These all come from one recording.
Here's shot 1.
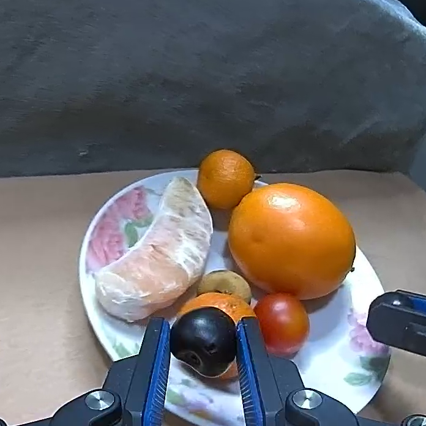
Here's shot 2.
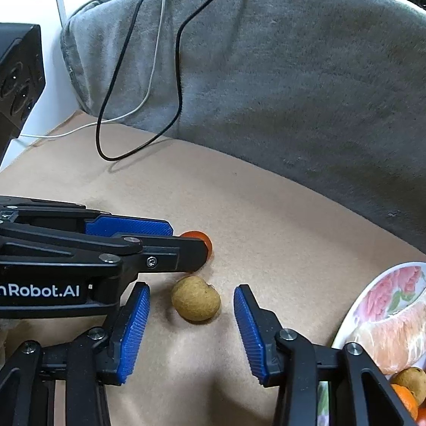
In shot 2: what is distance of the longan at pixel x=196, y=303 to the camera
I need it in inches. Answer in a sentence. From the look of it, the longan at pixel x=196, y=303 is 5in from the camera.
